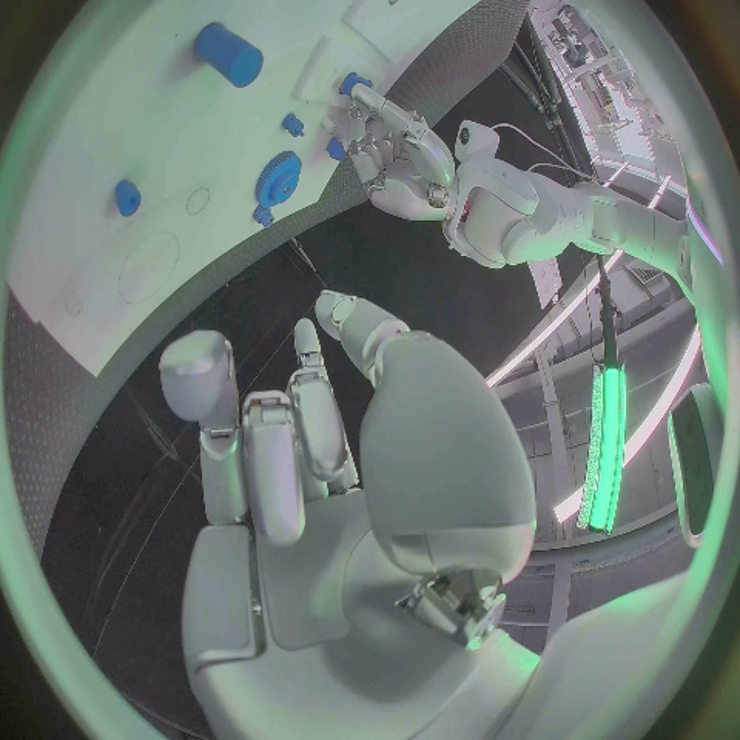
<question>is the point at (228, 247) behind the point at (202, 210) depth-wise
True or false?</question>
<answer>true</answer>
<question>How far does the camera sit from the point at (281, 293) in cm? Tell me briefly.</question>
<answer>The camera is 84.0 cm from the point at (281, 293).</answer>
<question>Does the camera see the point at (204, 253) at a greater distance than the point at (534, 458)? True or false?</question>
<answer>false</answer>
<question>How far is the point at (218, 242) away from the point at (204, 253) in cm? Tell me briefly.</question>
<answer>Around 2.0 cm, point to point.</answer>
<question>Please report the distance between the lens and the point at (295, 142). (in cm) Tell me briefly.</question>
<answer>The depth is 16.8 cm.</answer>
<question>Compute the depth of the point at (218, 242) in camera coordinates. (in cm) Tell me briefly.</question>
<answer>19.2 cm or so.</answer>
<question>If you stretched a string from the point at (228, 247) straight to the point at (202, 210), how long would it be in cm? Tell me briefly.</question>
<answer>Just about 8.7 cm.</answer>
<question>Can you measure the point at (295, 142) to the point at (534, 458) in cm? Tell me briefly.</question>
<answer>My estimate is 304.4 cm.</answer>
